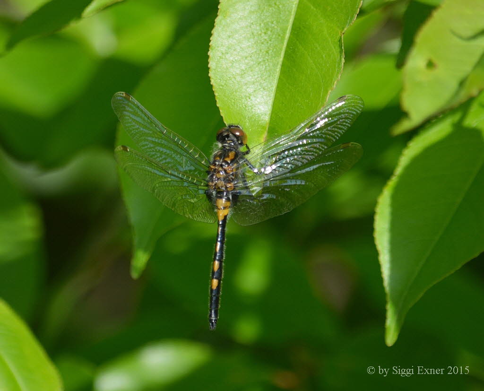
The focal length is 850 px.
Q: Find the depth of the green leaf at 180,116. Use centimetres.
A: About 14.1 cm
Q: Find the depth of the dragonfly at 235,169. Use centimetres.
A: About 15.9 cm
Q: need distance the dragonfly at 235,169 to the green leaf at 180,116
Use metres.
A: About 0.022 m
